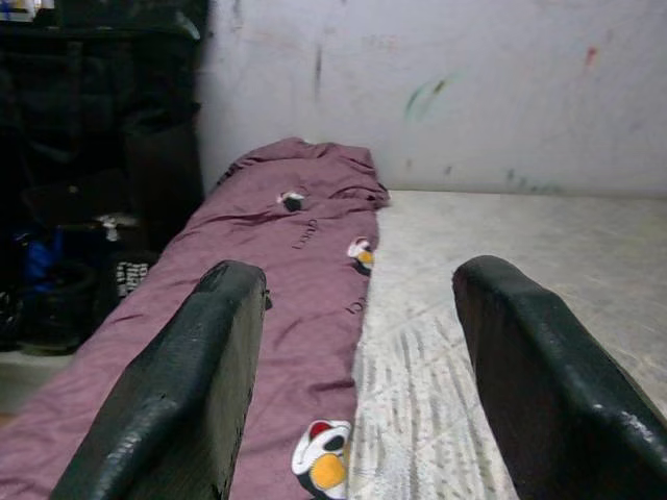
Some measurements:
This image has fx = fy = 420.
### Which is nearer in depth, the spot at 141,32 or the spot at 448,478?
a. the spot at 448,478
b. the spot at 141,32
a

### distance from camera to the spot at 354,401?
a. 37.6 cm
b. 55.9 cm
b

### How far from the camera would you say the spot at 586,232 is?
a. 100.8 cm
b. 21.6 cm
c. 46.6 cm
a

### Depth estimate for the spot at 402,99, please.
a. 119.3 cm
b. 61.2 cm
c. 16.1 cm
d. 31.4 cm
a

